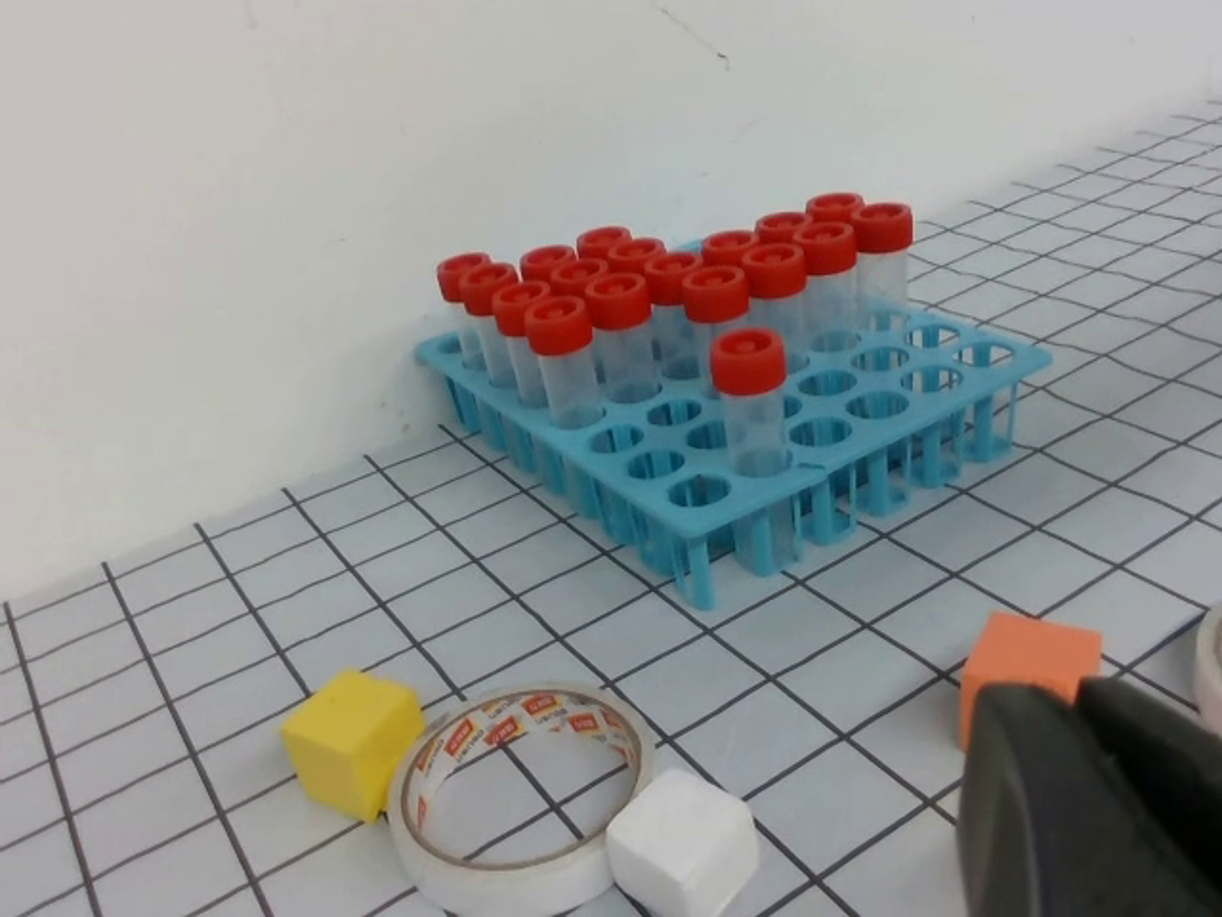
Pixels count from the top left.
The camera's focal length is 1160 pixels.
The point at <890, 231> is 11 centimetres above the tabletop.
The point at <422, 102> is 18 centimetres above the tabletop.
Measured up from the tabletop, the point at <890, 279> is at 8 centimetres.
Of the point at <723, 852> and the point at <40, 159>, the point at <723, 852> is lower.
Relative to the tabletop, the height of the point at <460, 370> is 5 centimetres.
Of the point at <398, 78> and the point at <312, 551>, the point at <312, 551> is lower.
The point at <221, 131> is 19 centimetres above the tabletop.
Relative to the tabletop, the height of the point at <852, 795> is 0 centimetres.
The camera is 29 centimetres above the tabletop.
